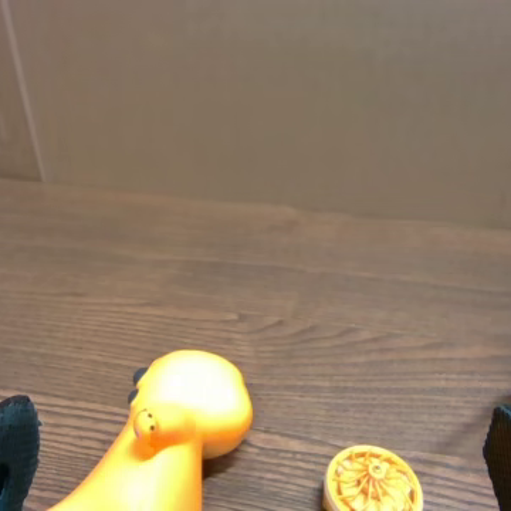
If the yellow disc seen at 369,477 is pushed straight away from the orange toy seen at 189,416, which way does the yellow disc seen at 369,477 slide in the image, right or left?

Right.

Sweeping left in the camera image, does the gripper travel toward or away from the yellow disc seen at 369,477?

Away from.

